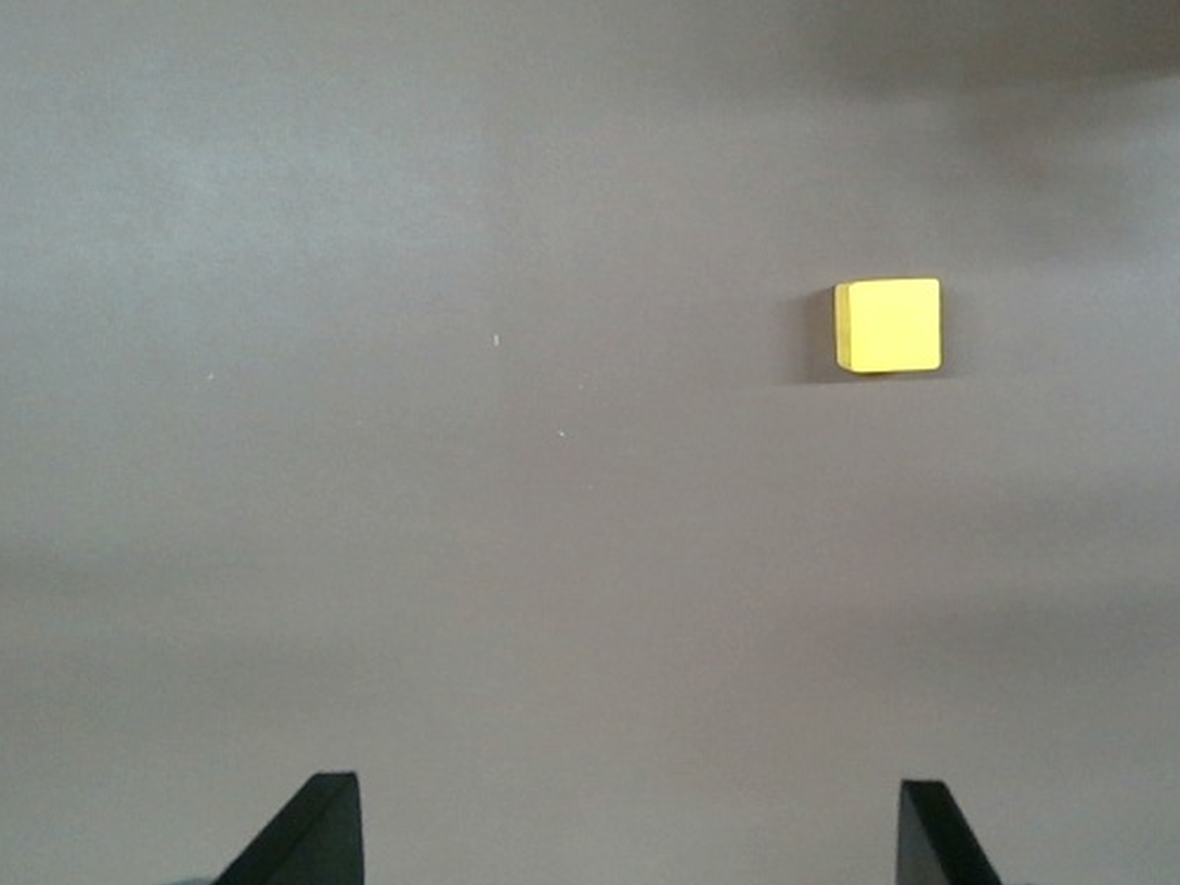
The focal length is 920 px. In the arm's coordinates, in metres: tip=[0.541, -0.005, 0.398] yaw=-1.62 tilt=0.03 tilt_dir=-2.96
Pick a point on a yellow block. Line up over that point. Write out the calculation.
Yellow block: at (885, 318)
Where the gripper would land: (669, 469)
Offset right in the picture ~ 0.120 m
Offset up in the picture ~ 0.090 m
Picture right, in the arm's axes = (cos(yaw), sin(yaw)) = (cos(-1.62), sin(-1.62)) = (-0.049, -0.999)
Picture up, in the arm's axes = (-sin(yaw), cos(yaw)) = (0.999, -0.049)
Move = offset right * picture right + offset up * picture up = 0.120 * (-0.049, -0.999) + 0.090 * (0.999, -0.049) = (0.084, -0.124) m
New position = tip + move = (0.541, -0.005) + (0.084, -0.124) = (0.625, -0.129) m
Distance to move = sqrt(0.084**2 + (-0.124)**2) = 0.150 m
Lined up before moving (within 0.02 m)? 0.150 >= 0.02, so no
